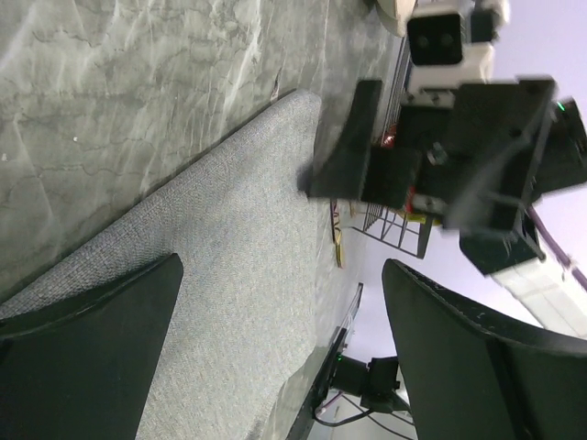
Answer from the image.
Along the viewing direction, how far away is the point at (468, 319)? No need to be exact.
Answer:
The camera is 3 in from the point at (468, 319).
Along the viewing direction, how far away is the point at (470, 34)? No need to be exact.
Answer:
The camera is 10 in from the point at (470, 34).
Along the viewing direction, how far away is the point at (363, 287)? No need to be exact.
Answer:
The camera is 37 in from the point at (363, 287).
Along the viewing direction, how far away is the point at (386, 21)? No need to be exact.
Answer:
The camera is 15 in from the point at (386, 21).
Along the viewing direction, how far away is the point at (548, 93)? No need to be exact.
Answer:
The camera is 8 in from the point at (548, 93).
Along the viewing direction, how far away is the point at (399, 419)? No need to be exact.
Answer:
The camera is 33 in from the point at (399, 419).
